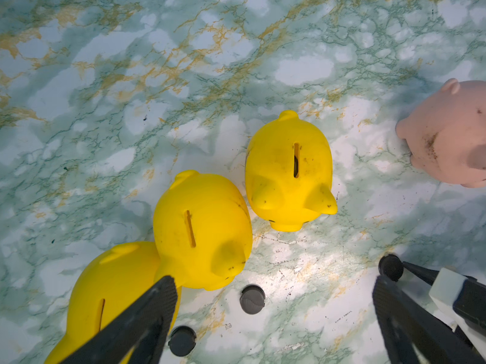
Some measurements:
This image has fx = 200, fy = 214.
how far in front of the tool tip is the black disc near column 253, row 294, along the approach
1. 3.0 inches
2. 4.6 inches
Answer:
2.
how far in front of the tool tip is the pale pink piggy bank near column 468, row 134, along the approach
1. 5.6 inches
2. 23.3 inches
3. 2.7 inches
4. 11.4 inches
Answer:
1.
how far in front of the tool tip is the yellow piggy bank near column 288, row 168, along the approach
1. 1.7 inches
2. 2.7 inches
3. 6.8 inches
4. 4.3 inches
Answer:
4.
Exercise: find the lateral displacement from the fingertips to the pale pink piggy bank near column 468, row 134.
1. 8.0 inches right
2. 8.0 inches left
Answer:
1.
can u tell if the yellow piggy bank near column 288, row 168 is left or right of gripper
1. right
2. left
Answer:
1.
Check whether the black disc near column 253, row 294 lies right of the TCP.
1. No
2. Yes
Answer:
1.
